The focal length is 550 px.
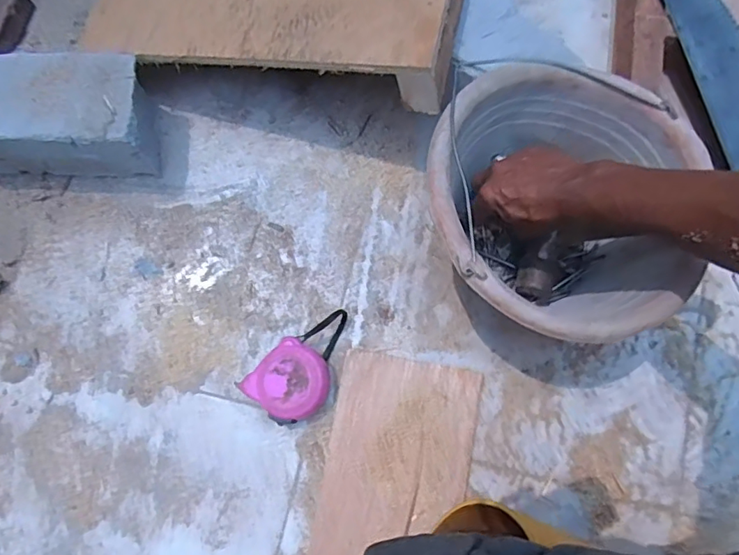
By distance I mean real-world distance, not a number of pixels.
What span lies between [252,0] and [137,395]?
438mm

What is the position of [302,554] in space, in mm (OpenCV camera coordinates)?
(-68, 285, 561)

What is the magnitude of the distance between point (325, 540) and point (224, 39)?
52.4 cm

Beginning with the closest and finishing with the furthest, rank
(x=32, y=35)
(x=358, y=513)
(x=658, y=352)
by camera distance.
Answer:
(x=358, y=513), (x=658, y=352), (x=32, y=35)

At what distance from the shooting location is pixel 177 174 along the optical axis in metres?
0.65

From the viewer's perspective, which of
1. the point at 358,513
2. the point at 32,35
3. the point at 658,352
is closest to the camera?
the point at 358,513

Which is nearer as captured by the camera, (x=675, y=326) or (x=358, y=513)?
(x=358, y=513)

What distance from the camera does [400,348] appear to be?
1.996ft

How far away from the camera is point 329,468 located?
1.879 ft

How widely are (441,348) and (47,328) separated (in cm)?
44.0

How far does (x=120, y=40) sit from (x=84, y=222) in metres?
0.21

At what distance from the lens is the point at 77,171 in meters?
0.64

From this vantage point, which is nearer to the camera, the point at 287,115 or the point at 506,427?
the point at 506,427

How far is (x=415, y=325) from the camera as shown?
615 mm

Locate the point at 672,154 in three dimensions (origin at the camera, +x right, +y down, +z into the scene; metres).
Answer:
(0.285, -0.116, 0.513)

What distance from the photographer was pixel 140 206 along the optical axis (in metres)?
0.64

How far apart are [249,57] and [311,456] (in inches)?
16.40

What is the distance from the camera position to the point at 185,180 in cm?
64.8

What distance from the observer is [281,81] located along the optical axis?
2.211ft

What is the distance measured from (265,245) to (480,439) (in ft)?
1.06

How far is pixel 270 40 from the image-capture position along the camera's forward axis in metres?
0.55

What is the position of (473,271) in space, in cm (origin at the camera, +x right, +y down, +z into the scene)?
(8.5, -0.5, 45.0)
